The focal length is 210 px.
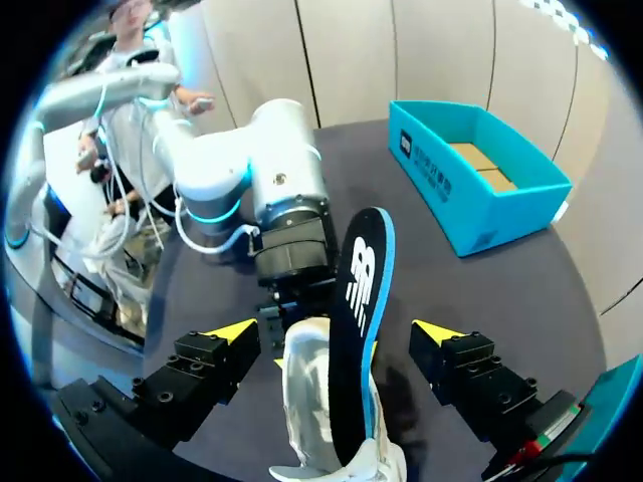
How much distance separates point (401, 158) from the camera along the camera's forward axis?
45.6 centimetres

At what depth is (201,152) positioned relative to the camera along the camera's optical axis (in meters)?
0.215

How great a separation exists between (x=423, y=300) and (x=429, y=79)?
66.21 inches

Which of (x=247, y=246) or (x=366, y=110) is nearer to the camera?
(x=247, y=246)

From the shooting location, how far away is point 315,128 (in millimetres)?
1340

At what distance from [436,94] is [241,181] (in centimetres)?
171.3

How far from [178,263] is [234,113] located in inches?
60.40

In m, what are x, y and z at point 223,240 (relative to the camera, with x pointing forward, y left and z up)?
(0.401, 0.234, 0.014)

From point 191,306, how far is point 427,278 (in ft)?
1.369

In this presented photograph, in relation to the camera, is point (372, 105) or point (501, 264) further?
point (372, 105)

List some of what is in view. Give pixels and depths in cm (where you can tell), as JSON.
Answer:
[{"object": "insole", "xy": [363, 301]}, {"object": "shoebox", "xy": [483, 191], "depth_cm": 21.4}]

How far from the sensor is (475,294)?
270 millimetres

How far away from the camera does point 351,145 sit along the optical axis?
0.555m

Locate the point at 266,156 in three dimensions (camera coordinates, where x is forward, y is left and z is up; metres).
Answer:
(0.232, 0.084, 0.111)

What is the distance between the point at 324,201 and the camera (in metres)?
0.245

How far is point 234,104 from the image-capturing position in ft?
4.121

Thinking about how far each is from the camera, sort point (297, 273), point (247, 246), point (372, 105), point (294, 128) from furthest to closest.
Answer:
point (372, 105)
point (247, 246)
point (294, 128)
point (297, 273)

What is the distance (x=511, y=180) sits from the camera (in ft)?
1.283
